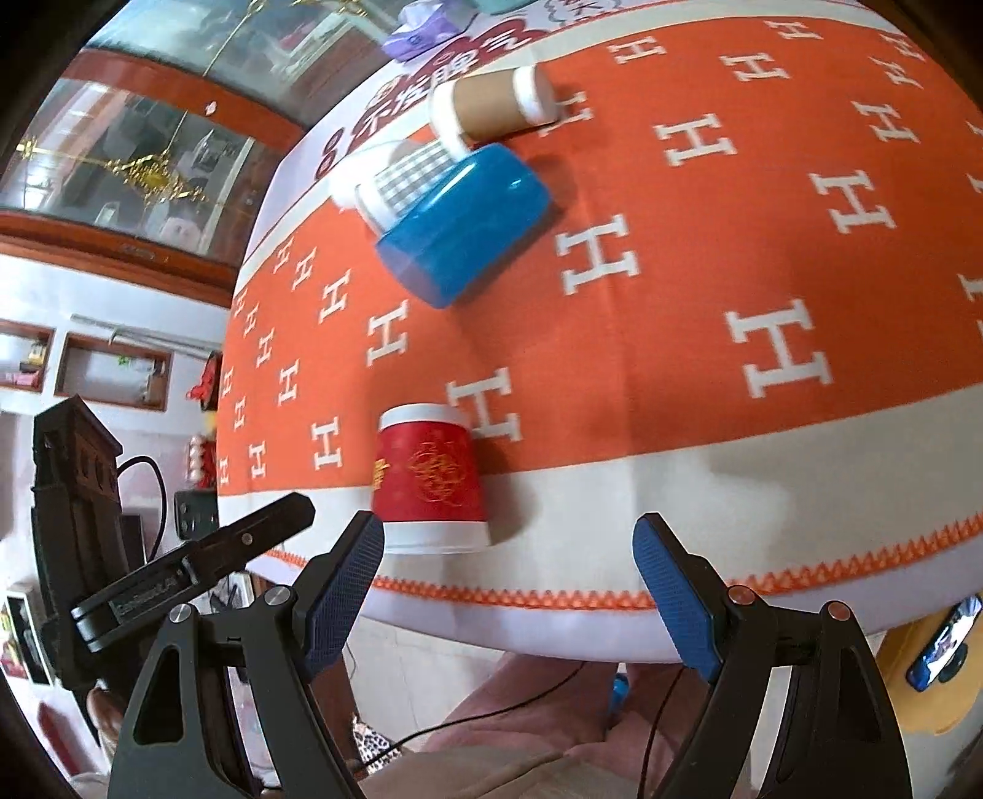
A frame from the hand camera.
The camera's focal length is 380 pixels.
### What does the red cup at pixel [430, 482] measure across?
6.0 centimetres

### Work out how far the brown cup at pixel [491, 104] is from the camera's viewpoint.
21.2 centimetres

